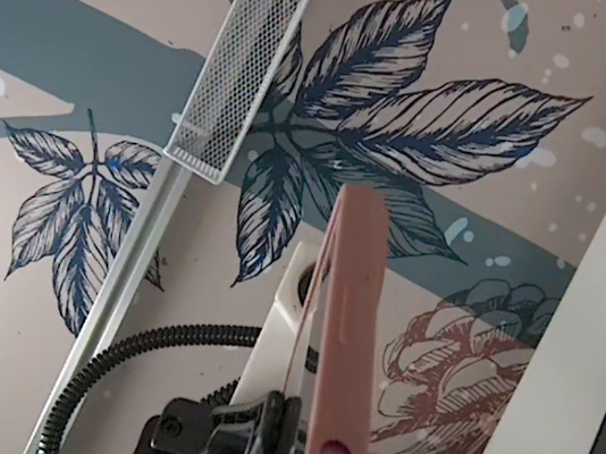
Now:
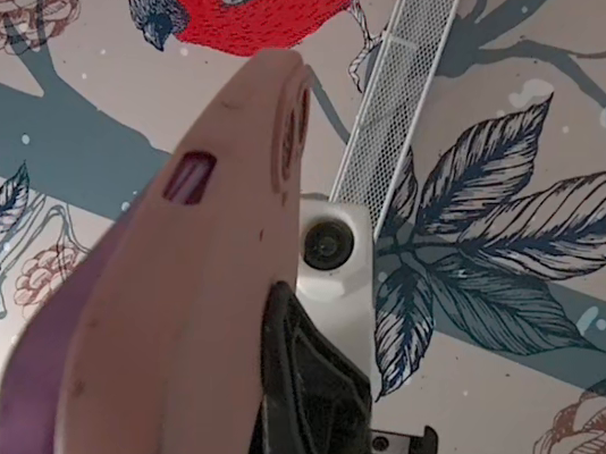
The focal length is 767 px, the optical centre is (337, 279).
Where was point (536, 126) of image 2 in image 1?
[435, 17]
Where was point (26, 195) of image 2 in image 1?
out of view
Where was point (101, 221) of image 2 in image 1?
out of view
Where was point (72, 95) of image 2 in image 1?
out of view
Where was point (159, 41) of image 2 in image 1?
out of view
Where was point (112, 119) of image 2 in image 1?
out of view
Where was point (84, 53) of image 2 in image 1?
out of view
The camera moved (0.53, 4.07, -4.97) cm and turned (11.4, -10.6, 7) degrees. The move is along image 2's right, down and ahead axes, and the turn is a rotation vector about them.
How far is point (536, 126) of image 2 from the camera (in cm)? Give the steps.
Same point in image 1: (435, 17)
Lens distortion: small, but non-square pixels can throw off triangulation
Depth ≈ 77.3 cm
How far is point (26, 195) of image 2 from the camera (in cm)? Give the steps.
Same point in image 1: out of view, so can't triangulate
Depth ≈ 82.3 cm
